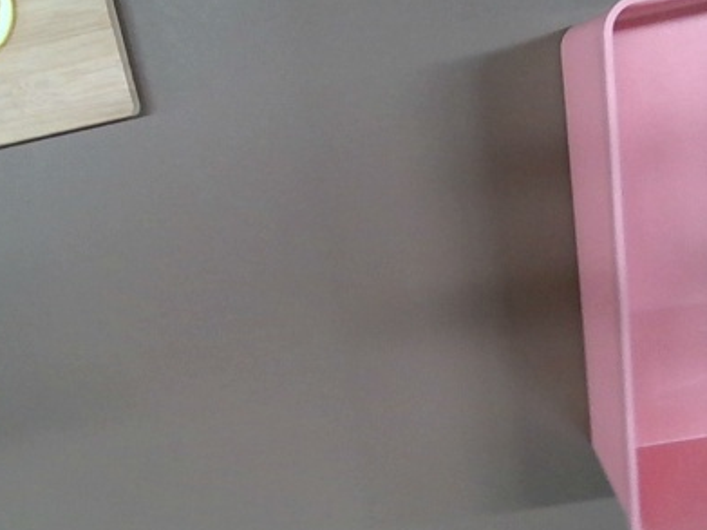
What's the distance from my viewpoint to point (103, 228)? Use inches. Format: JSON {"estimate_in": 18.4}
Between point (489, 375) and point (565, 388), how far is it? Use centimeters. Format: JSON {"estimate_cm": 5.6}
